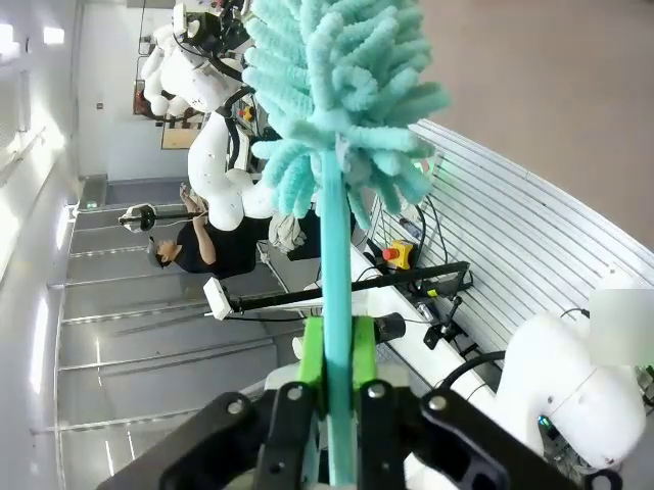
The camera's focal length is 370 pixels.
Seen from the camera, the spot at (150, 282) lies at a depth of 4208 mm.
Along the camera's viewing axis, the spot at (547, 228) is 617 mm out.
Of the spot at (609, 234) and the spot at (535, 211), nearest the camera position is the spot at (609, 234).
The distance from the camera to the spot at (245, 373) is 3779 mm.
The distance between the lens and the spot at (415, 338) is 1094 mm.
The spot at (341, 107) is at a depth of 113 mm.
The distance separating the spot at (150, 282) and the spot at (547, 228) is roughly 4456 mm.
